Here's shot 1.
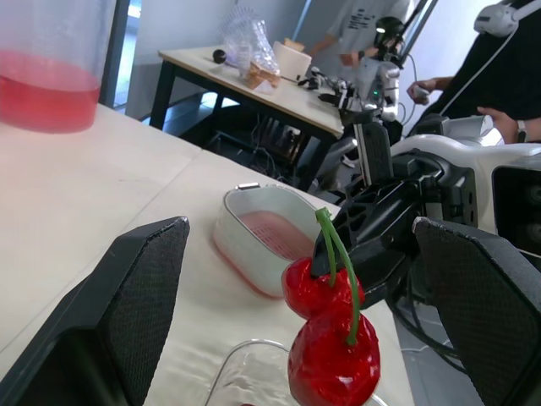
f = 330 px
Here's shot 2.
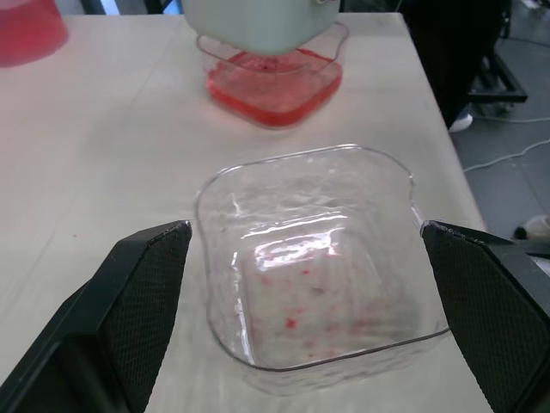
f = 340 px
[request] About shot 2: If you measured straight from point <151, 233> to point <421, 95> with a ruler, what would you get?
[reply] 44.2 cm
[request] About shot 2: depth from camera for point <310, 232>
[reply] 29.9 cm
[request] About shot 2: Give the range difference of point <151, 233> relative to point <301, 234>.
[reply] -21.1 cm
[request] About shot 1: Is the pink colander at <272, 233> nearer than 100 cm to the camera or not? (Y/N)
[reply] Y
